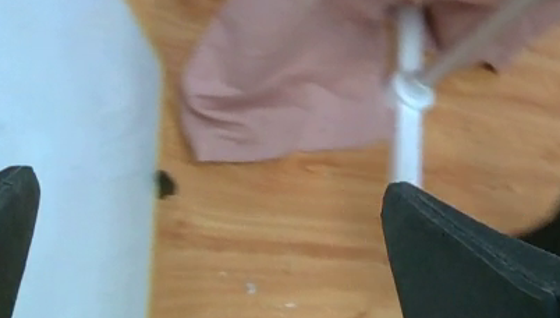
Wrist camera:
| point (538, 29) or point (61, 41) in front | point (61, 41) |
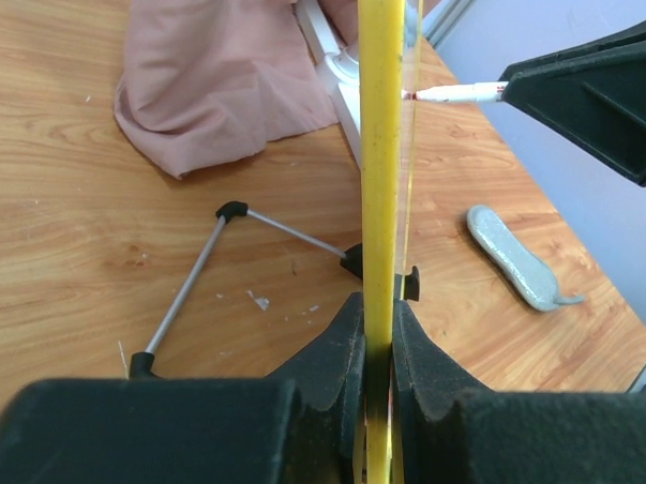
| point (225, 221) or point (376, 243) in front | point (376, 243) |
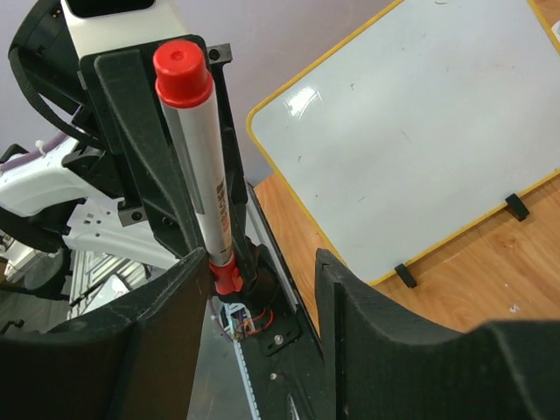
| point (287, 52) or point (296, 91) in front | point (296, 91) |
